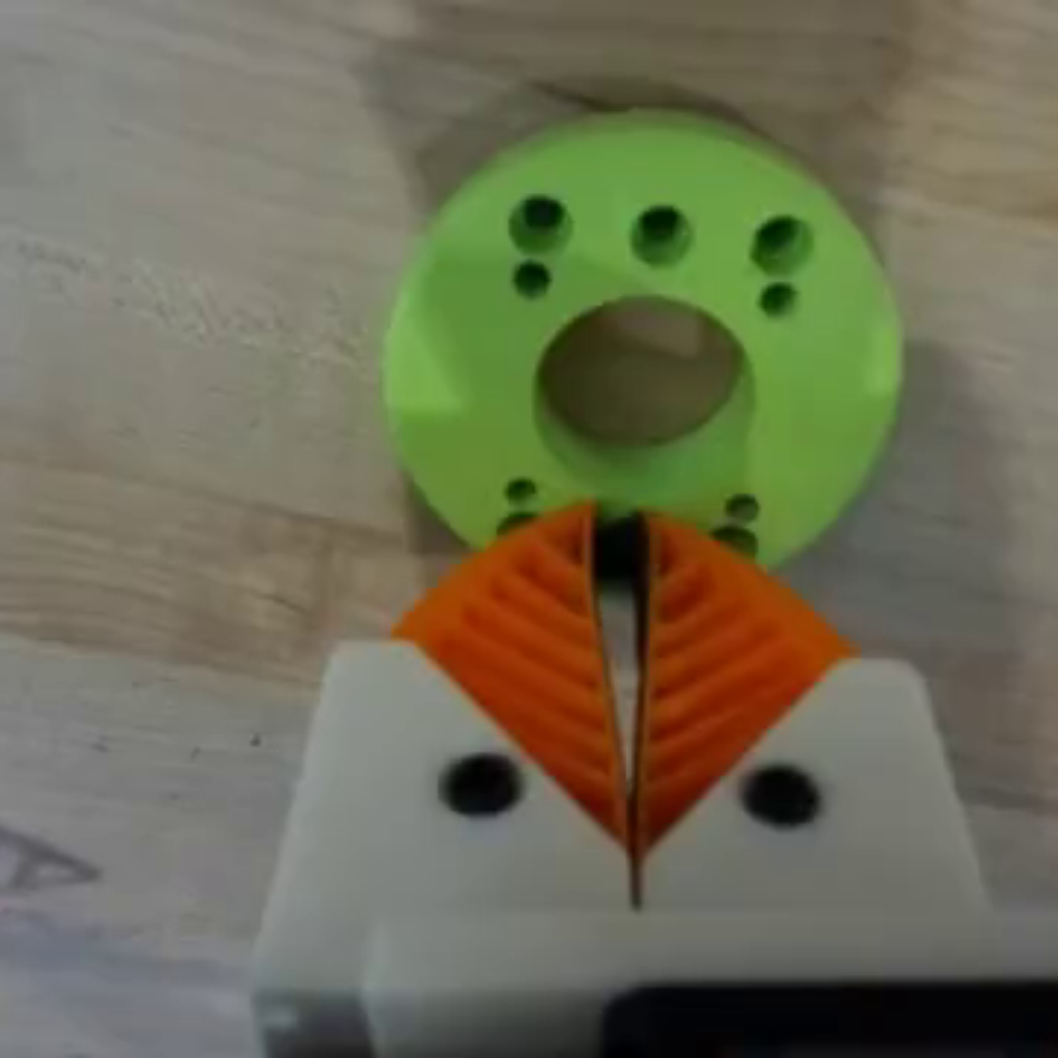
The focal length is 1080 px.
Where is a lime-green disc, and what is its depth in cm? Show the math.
Location: (645, 204)
Endpoints: (394, 315), (901, 351)
Apparent size = √((901 - 394)² + (351 - 315)²) = 508 px
Actual size ≈ 8.5 cm
Distance from the camera = focal length · actual size / apparent size = 1080 · 8.5 / 508 = 18.1 cm
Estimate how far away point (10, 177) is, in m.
0.180
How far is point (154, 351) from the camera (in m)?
0.197
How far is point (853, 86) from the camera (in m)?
0.178
